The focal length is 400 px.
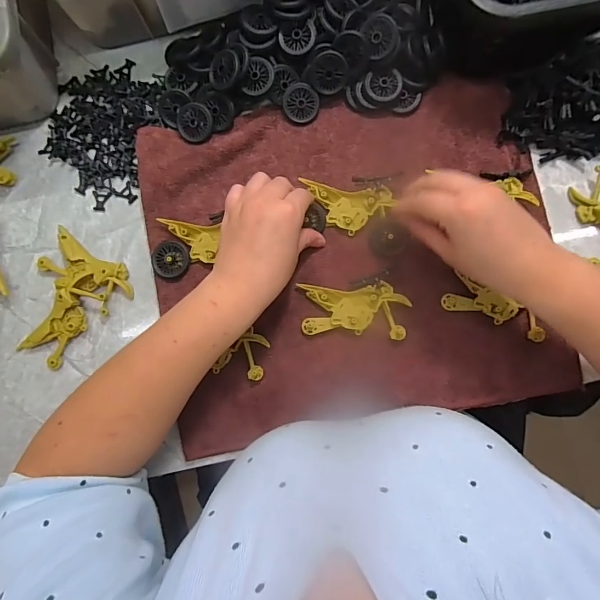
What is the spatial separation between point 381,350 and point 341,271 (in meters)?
0.086

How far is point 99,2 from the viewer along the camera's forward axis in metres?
0.393

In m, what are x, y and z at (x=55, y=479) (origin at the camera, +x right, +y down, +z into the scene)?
(-0.175, 0.129, 0.285)

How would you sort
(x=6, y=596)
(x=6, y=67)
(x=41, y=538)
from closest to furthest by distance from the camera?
(x=6, y=596) → (x=41, y=538) → (x=6, y=67)

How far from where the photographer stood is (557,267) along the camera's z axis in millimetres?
283

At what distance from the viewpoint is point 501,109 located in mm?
401

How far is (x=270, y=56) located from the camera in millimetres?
403

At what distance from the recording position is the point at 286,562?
0.731 ft

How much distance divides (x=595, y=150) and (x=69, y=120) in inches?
21.49

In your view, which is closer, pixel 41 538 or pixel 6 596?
pixel 6 596

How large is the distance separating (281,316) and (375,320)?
9.2cm

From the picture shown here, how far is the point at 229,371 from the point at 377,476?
173 mm

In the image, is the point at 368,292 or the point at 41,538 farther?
the point at 368,292

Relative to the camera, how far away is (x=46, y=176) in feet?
1.404

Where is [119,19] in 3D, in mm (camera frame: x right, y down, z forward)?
(-184, -286, 406)

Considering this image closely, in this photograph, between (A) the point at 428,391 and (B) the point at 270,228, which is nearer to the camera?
(B) the point at 270,228

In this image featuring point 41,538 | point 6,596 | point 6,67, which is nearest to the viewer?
point 6,596

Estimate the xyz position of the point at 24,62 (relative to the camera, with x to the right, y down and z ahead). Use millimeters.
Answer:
(-263, -227, 381)

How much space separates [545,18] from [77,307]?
20.90 inches

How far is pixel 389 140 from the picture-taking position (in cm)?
41.2

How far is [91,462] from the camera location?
0.293 metres

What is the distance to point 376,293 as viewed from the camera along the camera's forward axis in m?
0.385

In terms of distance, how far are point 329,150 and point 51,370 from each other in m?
0.362
